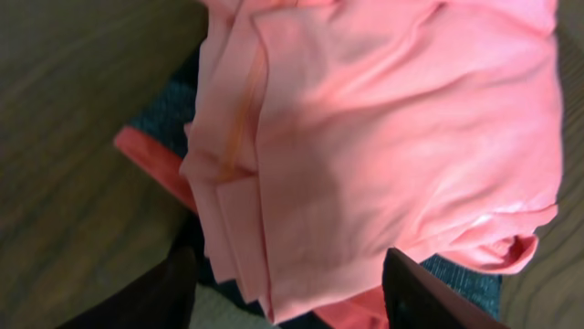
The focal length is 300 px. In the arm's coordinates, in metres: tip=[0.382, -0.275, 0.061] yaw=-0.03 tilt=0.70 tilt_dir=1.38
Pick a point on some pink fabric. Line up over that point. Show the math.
Pink fabric: at (374, 132)
Going straight down, the gripper lands at: (279, 265)
Offset right in the image ≈ 0.042 m
Offset up in the image ≈ 0.059 m
Image right, in the arm's axes = (cos(yaw), sin(yaw)) = (cos(-0.03), sin(-0.03)) = (1.000, -0.030)
Image up, in the arm's axes = (-sin(yaw), cos(yaw)) = (0.030, 1.000)
Move = offset right · image right + offset up · image up = 0.042 · (1.000, -0.030) + 0.059 · (0.030, 1.000) = (0.044, 0.058) m
Goal = tip + move = (0.382, -0.275) + (0.044, 0.058) = (0.426, -0.217) m
Distance to move = √(0.044² + 0.058²) = 0.073 m
Lined up already (within 0.02 m)? 0.073 ≥ 0.02, so no
